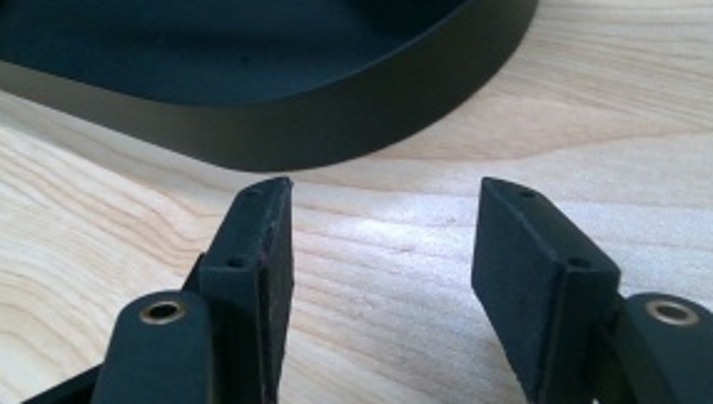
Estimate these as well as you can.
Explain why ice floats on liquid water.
Ice is less dense than liquid water because its molecules spread farther apart when they freeze.
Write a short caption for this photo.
Open gripper facing a dark tray
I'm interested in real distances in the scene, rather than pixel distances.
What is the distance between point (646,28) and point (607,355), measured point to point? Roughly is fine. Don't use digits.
one hundred nineteen millimetres
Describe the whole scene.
Two dark gripper fingers reach in from the bottom of the view, held apart with nothing between them. Beyond them, part of a dark, shallow container with a curved side rests on a pale wood-grain surface. A soft patch of light shines on the surface between the fingers.
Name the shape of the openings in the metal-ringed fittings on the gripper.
Round
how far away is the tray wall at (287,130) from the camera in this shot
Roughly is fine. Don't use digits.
one hundred forty-six millimetres
